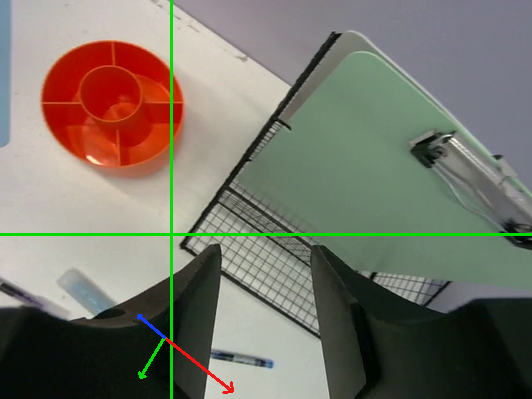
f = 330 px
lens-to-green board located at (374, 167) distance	22.7 cm
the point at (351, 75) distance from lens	17.3 cm
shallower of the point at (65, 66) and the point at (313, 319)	The point at (65, 66)
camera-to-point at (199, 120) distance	47.9 cm
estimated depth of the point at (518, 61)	30.7 cm
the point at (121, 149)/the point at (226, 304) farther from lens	The point at (226, 304)
